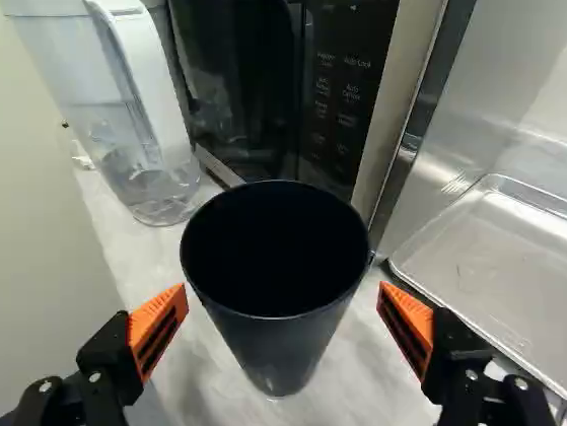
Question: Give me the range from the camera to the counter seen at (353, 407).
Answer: It's 18.8 cm away.

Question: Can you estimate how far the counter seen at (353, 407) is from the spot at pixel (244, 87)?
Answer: It comes to 30.7 cm.

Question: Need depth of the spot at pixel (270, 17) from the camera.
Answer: The spot at pixel (270, 17) sits about 18.3 cm away.

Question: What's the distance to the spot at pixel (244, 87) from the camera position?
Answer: 24.7 cm, roughly.

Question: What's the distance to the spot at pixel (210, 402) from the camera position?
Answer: Maybe 19.2 cm.

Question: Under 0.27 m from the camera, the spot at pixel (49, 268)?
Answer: No

